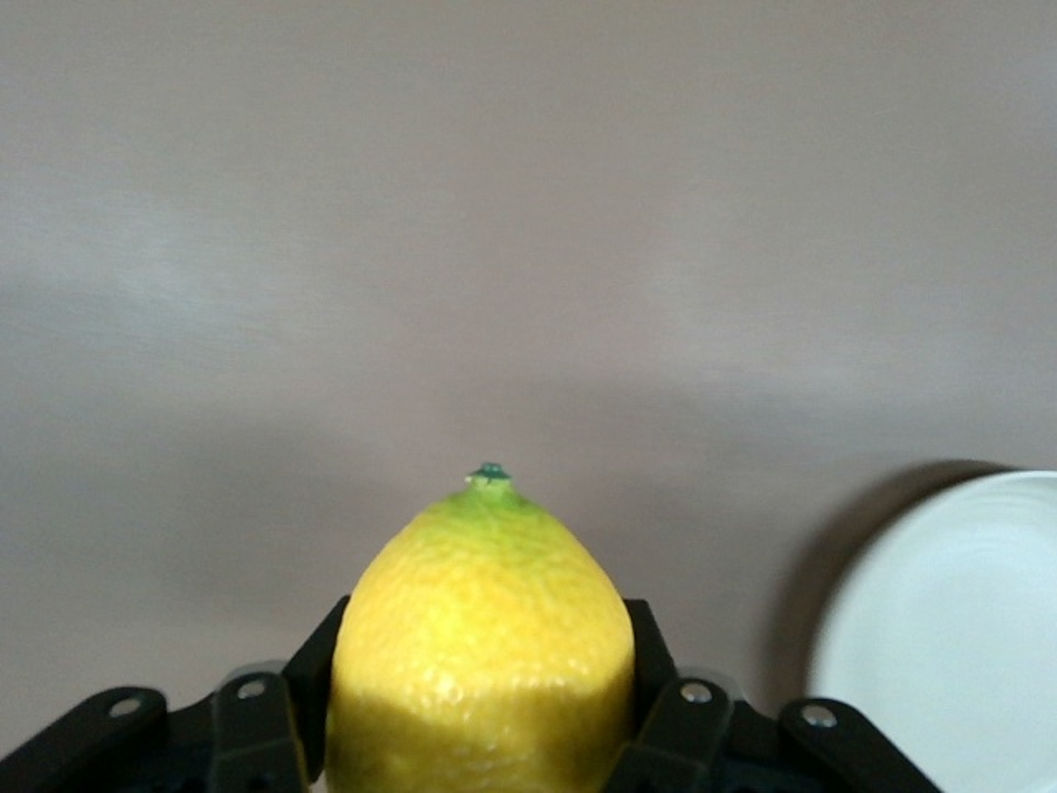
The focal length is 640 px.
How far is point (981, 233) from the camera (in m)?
0.295
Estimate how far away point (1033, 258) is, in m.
0.299
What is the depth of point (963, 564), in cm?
29.2
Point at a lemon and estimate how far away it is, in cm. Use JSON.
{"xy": [483, 676], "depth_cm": 11.3}
